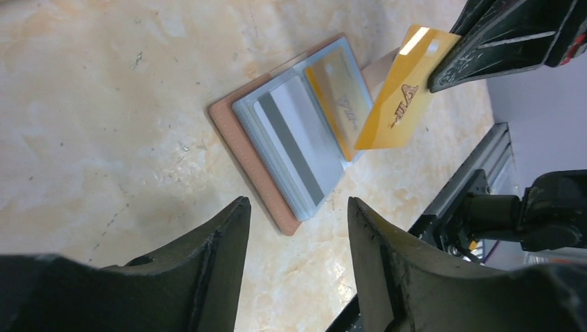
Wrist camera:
Q1. Project the fingertip-to-yellow card located at x=404, y=98 vector onto the approach axis: how long is it?
A1. 83 mm.

Q2. In which lateral direction, left or right, does the yellow card located at x=404, y=98 sit relative to the gripper?
A2. Right.

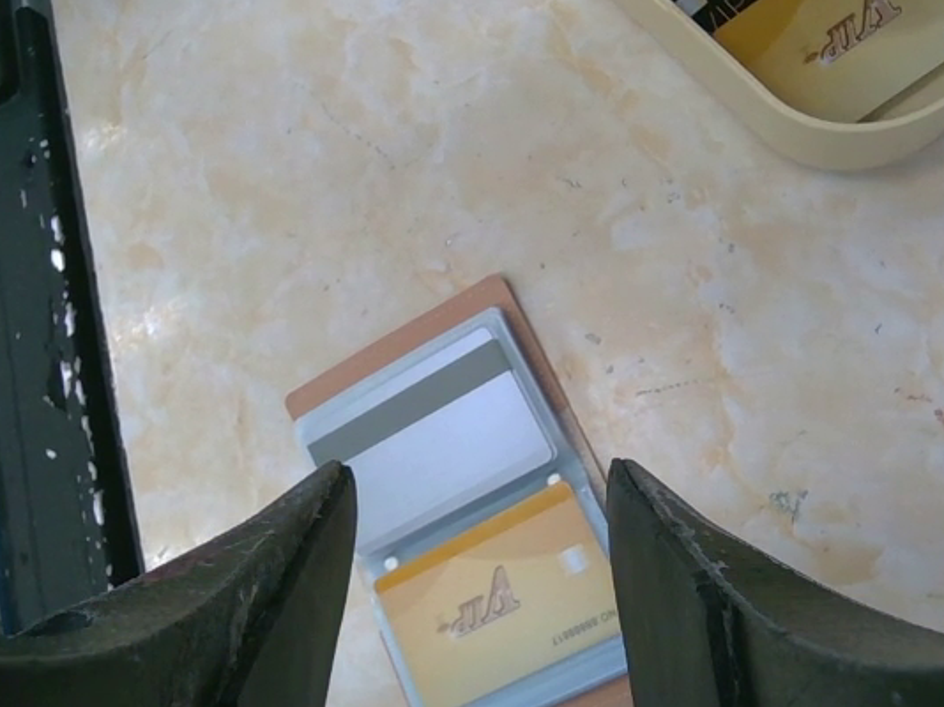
Q3. Project the fingertip-to-yellow card located at x=845, y=32 vector onto the approach axis: how long is it?
A3. 170 mm.

Q4. In which lateral direction, left or right, does the yellow card located at x=845, y=32 sit relative to the gripper?
A4. Right.

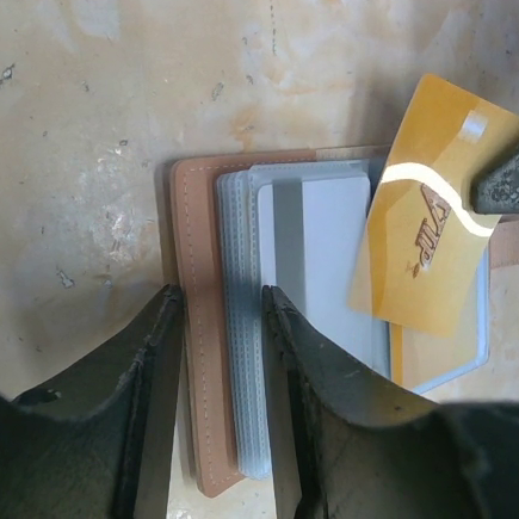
Q5. Project the fingertip-to-yellow card located at x=428, y=235 vector onto the approach axis: how long is it?
A5. 37 mm.

Q6. In which lateral direction, left or right, does the yellow card located at x=428, y=235 sit relative to the gripper?
A6. Right.

